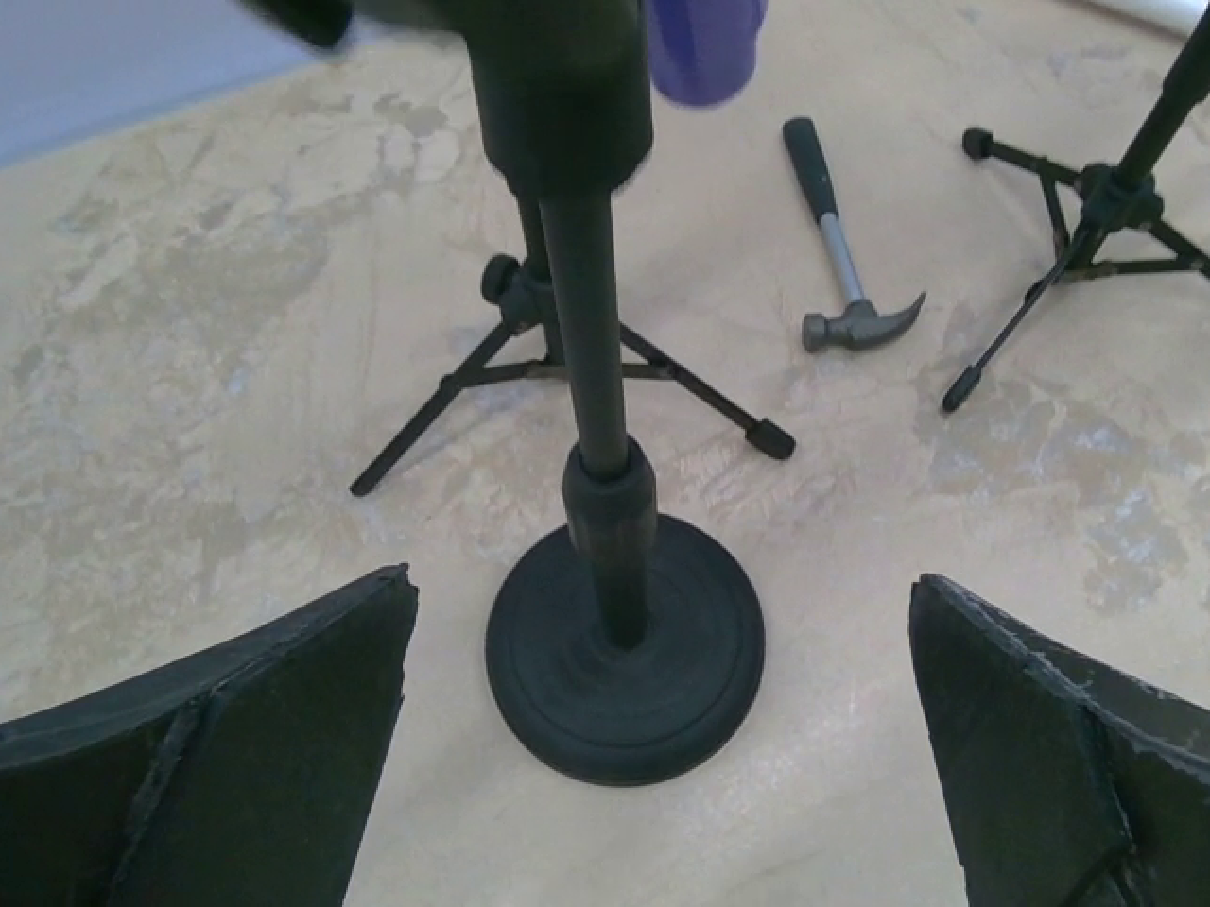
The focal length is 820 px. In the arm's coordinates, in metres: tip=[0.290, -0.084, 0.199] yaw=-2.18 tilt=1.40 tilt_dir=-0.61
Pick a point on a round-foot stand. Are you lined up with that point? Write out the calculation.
Round-foot stand: at (624, 717)
Spot straight below the gripper: (671, 781)
Gap right in the image: about -0.018 m
Gap up in the image: about 0.020 m
Image right, in the arm's axes = (cos(yaw), sin(yaw)) = (cos(-2.18), sin(-2.18)) = (-0.572, -0.820)
Image up, in the arm's axes = (-sin(yaw), cos(yaw)) = (0.820, -0.572)
Move = gap right * image right + gap up * image up = -0.018 * (-0.572, -0.820) + 0.020 * (0.820, -0.572) = (0.027, 0.003) m
New position = tip + move = (0.290, -0.084) + (0.027, 0.003) = (0.317, -0.081) m
Distance to move = sqrt(0.027^2 + 0.003^2) = 0.027 m
Lined up (within 0.02 m)? 0.027 >= 0.02, so no
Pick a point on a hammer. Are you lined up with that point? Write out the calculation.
Hammer: at (857, 329)
Spot straight below the gripper: (671, 781)
Gap right in the image: about 0.085 m
Gap up in the image: about 0.205 m
Image right, in the arm's axes = (cos(yaw), sin(yaw)) = (cos(-2.18), sin(-2.18)) = (-0.572, -0.820)
Image up, in the arm's axes = (-sin(yaw), cos(yaw)) = (0.820, -0.572)
Move = gap right * image right + gap up * image up = 0.085 * (-0.572, -0.820) + 0.205 * (0.820, -0.572) = (0.119, -0.187) m
New position = tip + move = (0.290, -0.084) + (0.119, -0.187) = (0.409, -0.271) m
Distance to move = sqrt(0.119^2 + (-0.187)^2) = 0.222 m
Lined up (within 0.02 m)? 0.222 >= 0.02, so no
